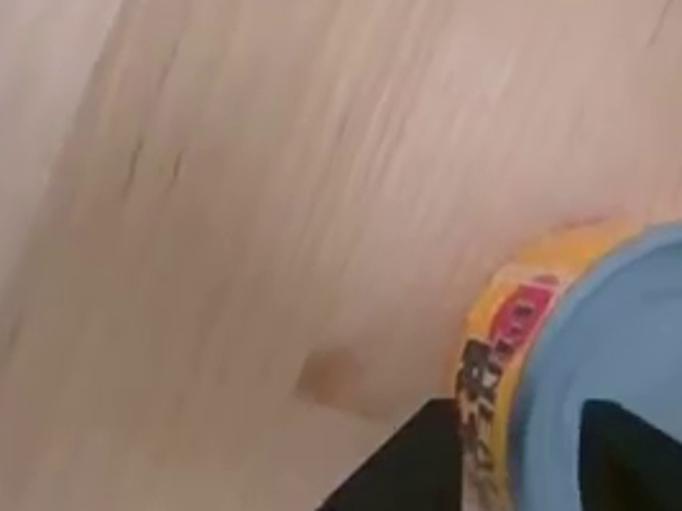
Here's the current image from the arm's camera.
> Report the point-to-point distance between the spot at <647, 152> and the spot at <192, 213>. Report lengths in centimetres. Answer in a sentence.
My estimate is 8.0 cm.
> Tell me the distance from the viewpoint to the spot at <647, 152>. Report lengths in centimetres. Tell me briefly.
14.7 cm from the camera.
> Give me the depth of the spot at <192, 213>. Report lengths in centimetres. Answer in a sentence.
That's 13.3 cm.
> dist the spot at <157, 343> to the spot at <131, 448>? Report lengths in centimetres. Tell me briefly.
Around 1.7 cm.
> What's the distance from my viewpoint to the spot at <131, 448>? Report lengths in centimetres. Answer in a sentence.
Its depth is about 13.3 cm.
> How far off is the spot at <241, 369> from whoever took this picture? Report lengths in centimetres. Tell me briefly.
Looks like 13.5 cm.
